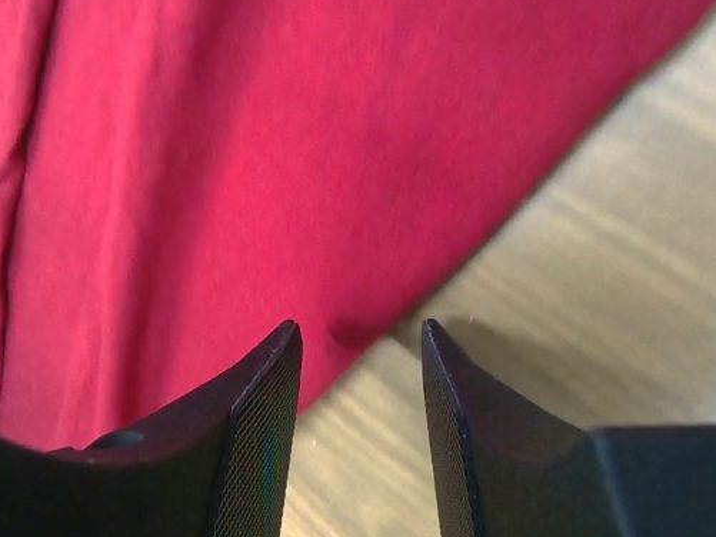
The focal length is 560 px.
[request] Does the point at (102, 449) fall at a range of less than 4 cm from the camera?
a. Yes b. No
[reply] b. No
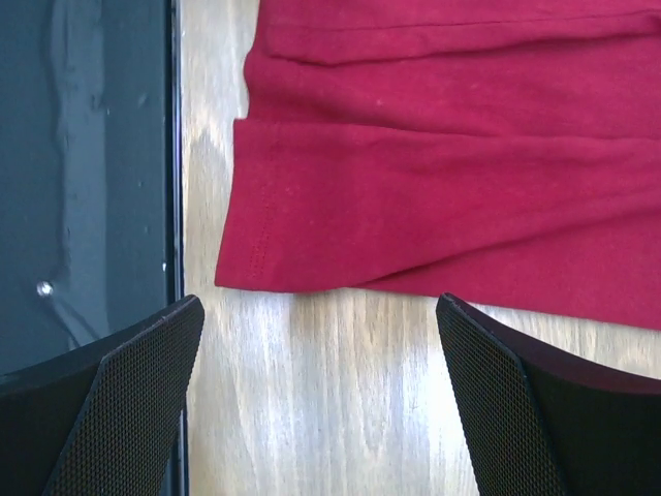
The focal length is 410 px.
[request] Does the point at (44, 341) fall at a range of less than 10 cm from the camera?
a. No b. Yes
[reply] a. No
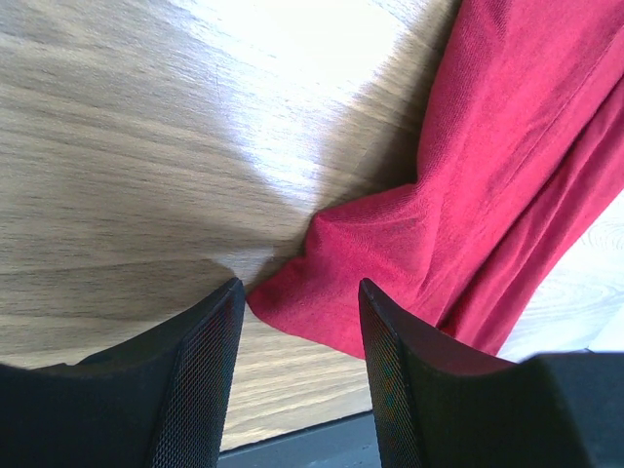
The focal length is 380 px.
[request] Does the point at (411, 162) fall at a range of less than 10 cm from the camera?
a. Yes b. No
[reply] b. No
